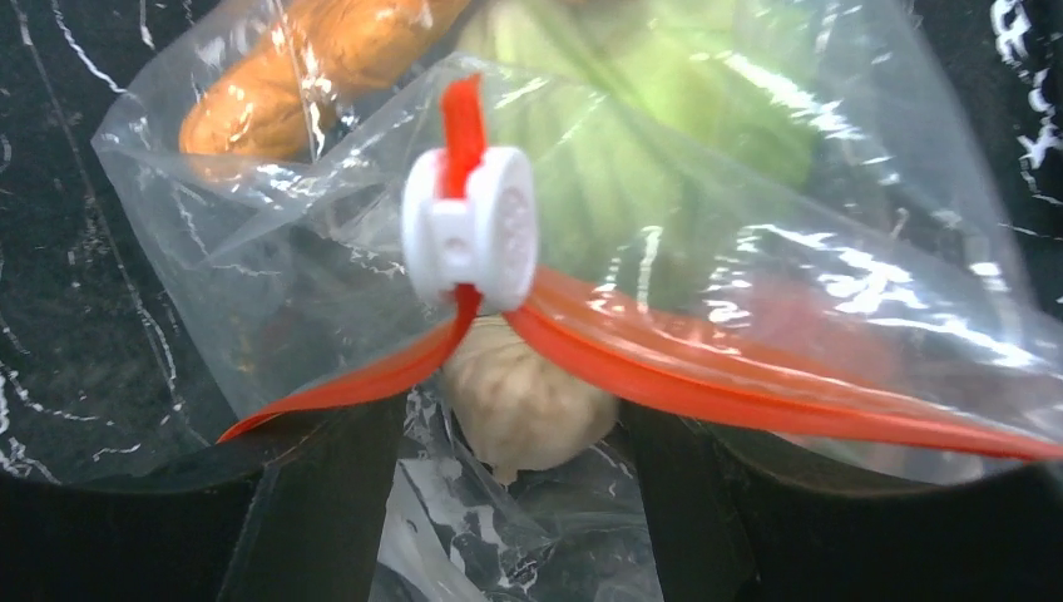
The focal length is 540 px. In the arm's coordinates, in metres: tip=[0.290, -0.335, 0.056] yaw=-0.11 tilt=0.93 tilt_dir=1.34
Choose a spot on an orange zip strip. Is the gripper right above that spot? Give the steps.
Orange zip strip: pixel (666, 388)
Spot straight below the gripper: (513, 370)
Offset right in the picture ≈ 0.024 m
Offset up in the picture ≈ 0.000 m
Picture right, in the arm's axes = (cos(yaw), sin(yaw)) = (cos(-0.11), sin(-0.11)) = (0.994, -0.110)
Picture up, in the arm's axes = (-sin(yaw), cos(yaw)) = (0.110, 0.994)
Move = offset right × picture right + offset up × picture up = 0.024 × (0.994, -0.110) + 0.000 × (0.110, 0.994) = (0.024, -0.003) m
New position = tip + move = (0.290, -0.335) + (0.024, -0.003) = (0.314, -0.338) m
Length of the move = √(0.024² + (-0.003)²) = 0.024 m
Lined up (within 0.02 m)? 0.024 ≥ 0.02, so no
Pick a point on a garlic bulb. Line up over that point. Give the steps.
Garlic bulb: pixel (499, 385)
Spot straight below the gripper: (513, 370)
Offset right in the picture ≈ -0.007 m
Offset up in the picture ≈ -0.002 m
Picture right, in the arm's axes = (cos(yaw), sin(yaw)) = (cos(-0.11), sin(-0.11)) = (0.994, -0.110)
Picture up, in the arm's axes = (-sin(yaw), cos(yaw)) = (0.110, 0.994)
Move = offset right × picture right + offset up × picture up = -0.007 × (0.994, -0.110) + (-0.002) × (0.110, 0.994) = (-0.007, -0.001) m
New position = tip + move = (0.290, -0.335) + (-0.007, -0.001) = (0.283, -0.336) m
Length of the move = √((-0.007)² + (-0.001)²) = 0.007 m
Lined up to begin with (within 0.02 m)? 0.007 < 0.02, so yes
